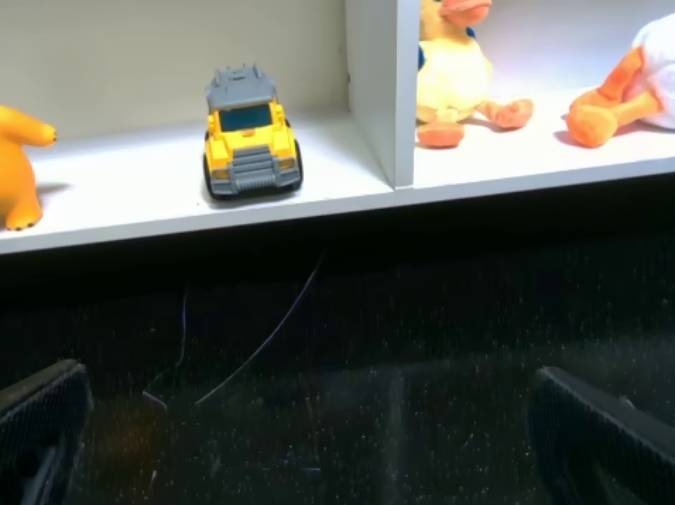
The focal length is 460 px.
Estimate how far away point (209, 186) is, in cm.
28.4
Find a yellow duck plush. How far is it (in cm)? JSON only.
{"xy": [456, 69], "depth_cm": 32.5}
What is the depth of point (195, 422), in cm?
28.1
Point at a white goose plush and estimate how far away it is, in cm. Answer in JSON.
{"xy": [671, 86], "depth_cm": 28.5}
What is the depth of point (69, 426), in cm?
9.8
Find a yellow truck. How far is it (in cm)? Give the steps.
Position in the image: (253, 155)
Opposite edges: (205, 136), (288, 125)
Size in pixels = √((288 − 205)² + (136 − 125)²) = 84 px
Actual size ≈ 5.3 cm
Distance from the camera = focal length × actual size / size in pixels = 460 × 5.3 / 84 = 29.0 cm
